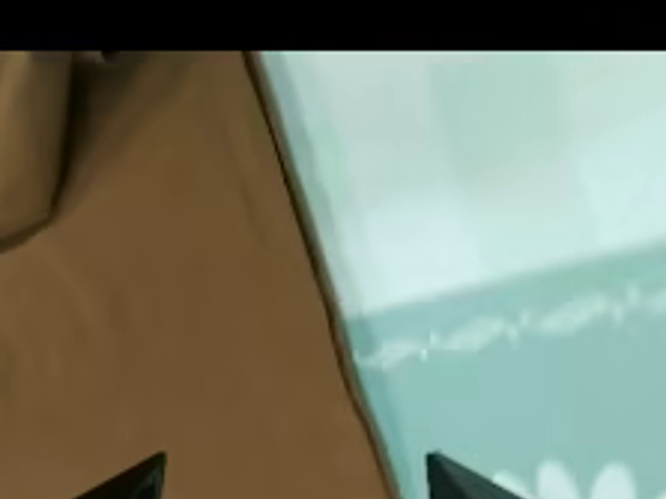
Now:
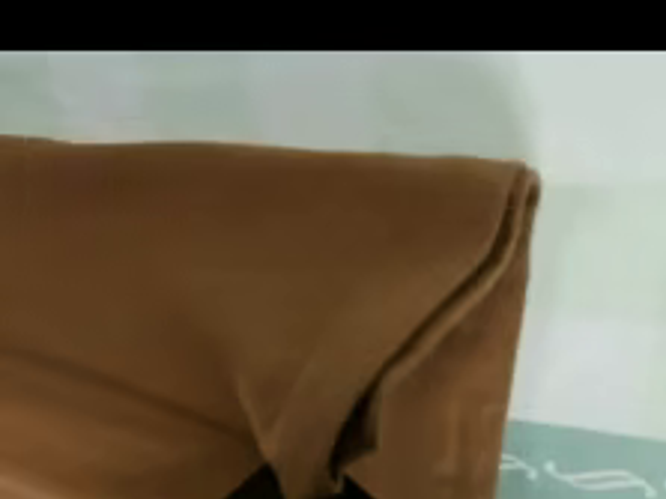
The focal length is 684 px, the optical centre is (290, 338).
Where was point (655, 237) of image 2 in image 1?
[484, 124]
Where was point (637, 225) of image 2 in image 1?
[469, 119]
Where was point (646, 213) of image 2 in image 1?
[472, 108]
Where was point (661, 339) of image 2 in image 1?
[515, 207]
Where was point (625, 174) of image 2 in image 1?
[449, 83]
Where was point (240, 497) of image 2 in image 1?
on the gripper
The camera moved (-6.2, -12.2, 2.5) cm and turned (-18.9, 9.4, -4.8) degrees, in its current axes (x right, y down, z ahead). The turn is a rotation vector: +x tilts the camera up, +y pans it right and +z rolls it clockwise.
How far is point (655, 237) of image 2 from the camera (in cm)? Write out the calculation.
Match in image 1: (484, 124)
Lens distortion: small
Without the rotation = (484, 124) rotated by (18.9, -9.4, 4.8) degrees = (419, -133)
Disparity in y = -133 − 237 = -370 px
Pixels from centre = -133 − 338 = -471 px
Depth = (focal length × move down − pixels from centre × move ahead) / disparity = (684 × (-12.2) − (-471) × 2.5) / (-370) = (-8344.8 − (-1177.5)) / (-370) = -7167.3 / (-370) = 19.4 cm
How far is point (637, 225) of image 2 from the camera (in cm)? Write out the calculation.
Match in image 1: (469, 119)
Lens distortion: small
Without the rotation = (469, 119) rotated by (18.9, -9.4, 4.8) degrees = (403, -142)
Disparity in y = -142 − 225 = -367 px
Pixels from centre = -142 − 338 = -480 px
Depth = (focal length × move down − pixels from centre × move ahead) / disparity = (684 × (-12.2) − (-480) × 2.5) / (-367) = (-8344.8 − (-1200)) / (-367) = -7144.8 / (-367) = 19.5 cm
